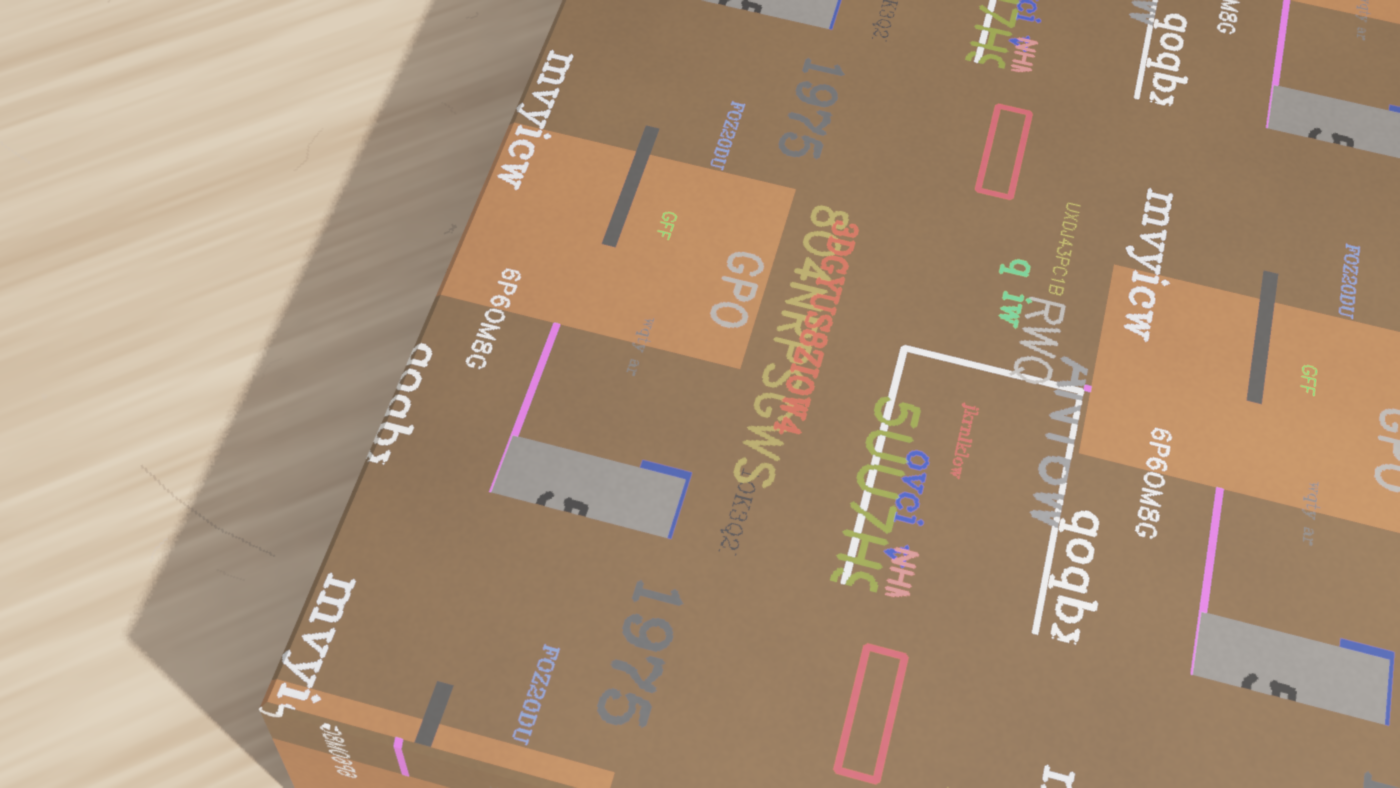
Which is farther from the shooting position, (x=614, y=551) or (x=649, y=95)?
(x=649, y=95)

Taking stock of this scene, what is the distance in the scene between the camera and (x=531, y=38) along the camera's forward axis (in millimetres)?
297

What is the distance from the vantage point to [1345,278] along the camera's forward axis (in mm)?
235

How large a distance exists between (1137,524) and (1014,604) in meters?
0.02

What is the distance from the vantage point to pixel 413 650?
0.668 ft

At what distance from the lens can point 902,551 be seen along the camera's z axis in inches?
8.35

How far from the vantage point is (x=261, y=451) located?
255 mm

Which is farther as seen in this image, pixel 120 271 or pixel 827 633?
pixel 120 271

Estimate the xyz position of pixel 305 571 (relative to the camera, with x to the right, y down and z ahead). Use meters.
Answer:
(-0.053, 0.024, 0.245)

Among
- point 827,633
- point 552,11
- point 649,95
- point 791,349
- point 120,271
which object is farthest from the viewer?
point 552,11

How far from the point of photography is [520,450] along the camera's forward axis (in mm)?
217

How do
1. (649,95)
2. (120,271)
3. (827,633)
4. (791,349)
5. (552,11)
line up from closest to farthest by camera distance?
(827,633) < (791,349) < (649,95) < (120,271) < (552,11)

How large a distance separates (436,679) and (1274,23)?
151 millimetres

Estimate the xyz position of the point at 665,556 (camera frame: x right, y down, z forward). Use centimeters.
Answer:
(-0.4, 1.9, 21.1)

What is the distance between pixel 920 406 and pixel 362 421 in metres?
0.08

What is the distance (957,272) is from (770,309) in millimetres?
25

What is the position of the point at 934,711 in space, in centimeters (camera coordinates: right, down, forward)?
(2.6, 3.5, 20.2)

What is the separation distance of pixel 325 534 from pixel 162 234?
0.06 meters

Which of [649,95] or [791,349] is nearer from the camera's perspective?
[791,349]

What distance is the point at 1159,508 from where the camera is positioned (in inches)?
8.52

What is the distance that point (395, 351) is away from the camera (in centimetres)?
26.4

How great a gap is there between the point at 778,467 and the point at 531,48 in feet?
0.35

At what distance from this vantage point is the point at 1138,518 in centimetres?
21.6
